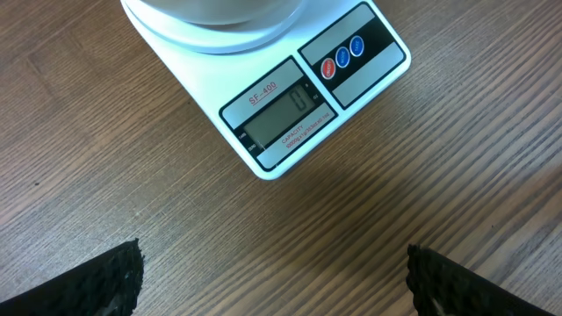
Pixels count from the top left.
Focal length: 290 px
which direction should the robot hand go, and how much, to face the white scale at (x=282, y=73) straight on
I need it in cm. Right by 0.1 centimeters, up by 3.8 centimeters.
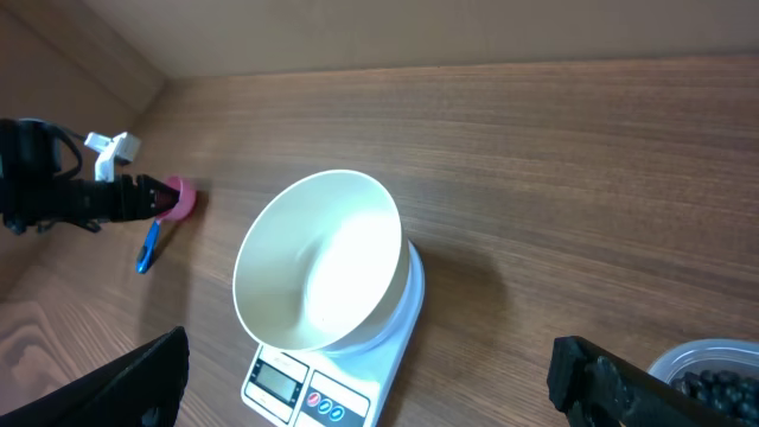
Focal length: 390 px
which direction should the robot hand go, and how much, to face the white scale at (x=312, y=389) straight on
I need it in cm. Left by 6.0 centimeters, down by 22.7 centimeters.
